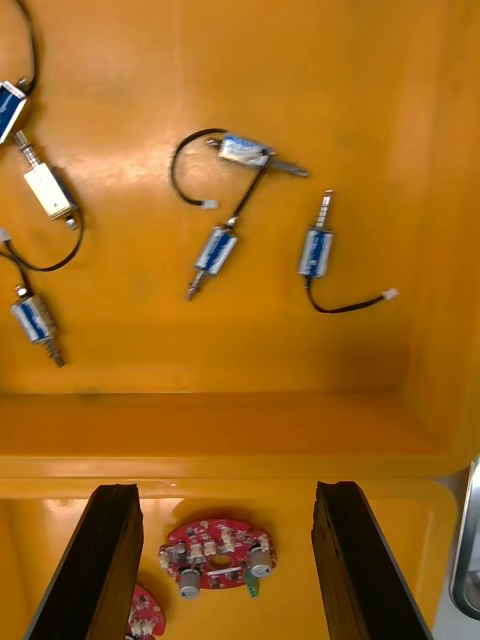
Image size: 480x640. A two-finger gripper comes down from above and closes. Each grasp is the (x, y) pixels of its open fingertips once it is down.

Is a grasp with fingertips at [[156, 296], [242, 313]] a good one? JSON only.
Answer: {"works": false, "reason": "slips"}

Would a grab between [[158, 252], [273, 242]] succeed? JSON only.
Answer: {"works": true}

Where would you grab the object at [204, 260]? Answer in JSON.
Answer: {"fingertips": [[193, 223], [253, 235]]}

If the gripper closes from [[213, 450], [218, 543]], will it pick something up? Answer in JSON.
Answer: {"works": false, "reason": "finger_hits_object"}

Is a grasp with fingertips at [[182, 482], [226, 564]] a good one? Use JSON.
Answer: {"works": false, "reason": "finger_hits_object"}

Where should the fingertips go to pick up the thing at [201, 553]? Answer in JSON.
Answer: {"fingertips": [[191, 508], [207, 591]]}

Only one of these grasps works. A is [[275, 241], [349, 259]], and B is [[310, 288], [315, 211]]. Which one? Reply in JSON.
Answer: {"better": "A", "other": "too_narrow"}

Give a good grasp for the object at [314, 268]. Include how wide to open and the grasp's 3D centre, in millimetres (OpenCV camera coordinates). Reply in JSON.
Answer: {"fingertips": [[285, 238], [342, 250]], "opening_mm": 37, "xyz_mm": [52, -41, 247]}

